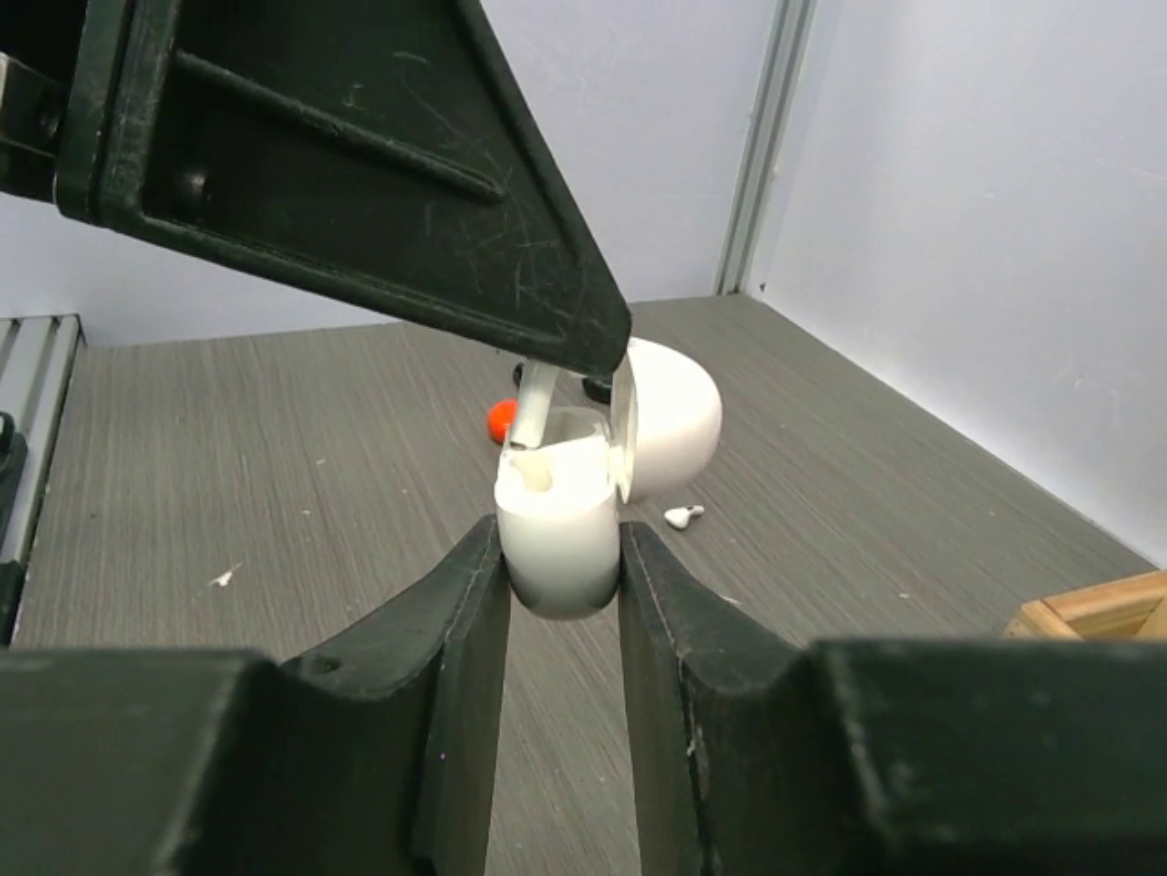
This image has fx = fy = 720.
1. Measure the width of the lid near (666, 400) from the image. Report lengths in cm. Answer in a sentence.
To grasp the lid near (666, 400), the gripper must open about 1.9 cm.
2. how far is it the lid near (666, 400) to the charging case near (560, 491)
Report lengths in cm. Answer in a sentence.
A straight line from the lid near (666, 400) to the charging case near (560, 491) would be 2.3 cm long.
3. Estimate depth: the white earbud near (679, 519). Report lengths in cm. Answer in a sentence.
Along the camera's viewing axis, the white earbud near (679, 519) is 48.3 cm out.
